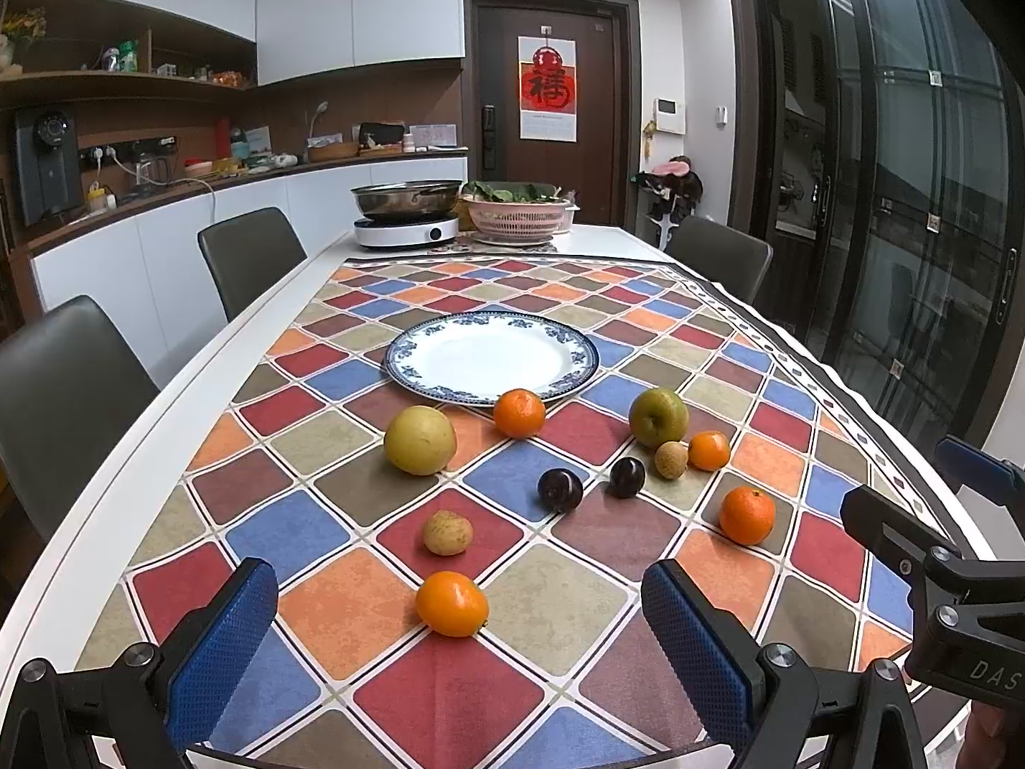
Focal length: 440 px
Question: Shifting the yellow pear @ (420, 439) which way, left or right in the camera view, would widen the horizontal gap between it and the green pear @ (659, 418)?
Answer: Left

Question: Tallying items from right to left across the image, does the yellow pear @ (420, 439) get tallied before the green pear @ (659, 418)?
Answer: No

